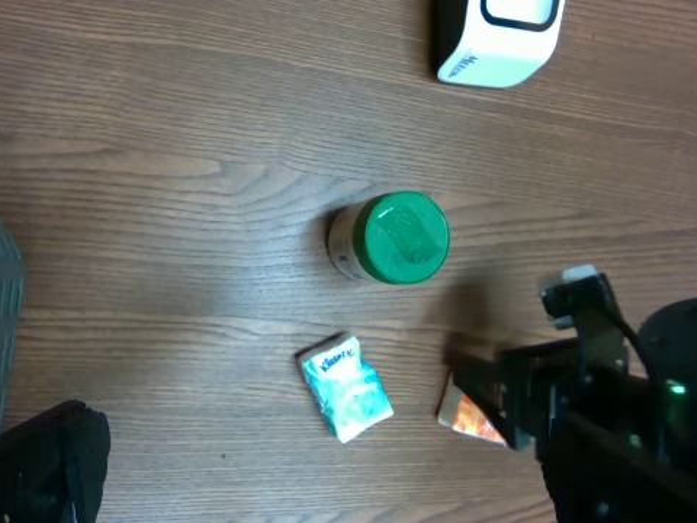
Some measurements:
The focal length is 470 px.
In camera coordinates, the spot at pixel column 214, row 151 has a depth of 14.5 inches.
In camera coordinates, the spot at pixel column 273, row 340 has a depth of 15.1 inches.
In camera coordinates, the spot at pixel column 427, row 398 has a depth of 16.9 inches.
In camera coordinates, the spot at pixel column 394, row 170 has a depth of 16.5 inches.
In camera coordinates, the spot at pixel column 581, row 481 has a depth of 3.4 inches.
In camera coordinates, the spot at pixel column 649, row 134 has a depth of 20.5 inches.
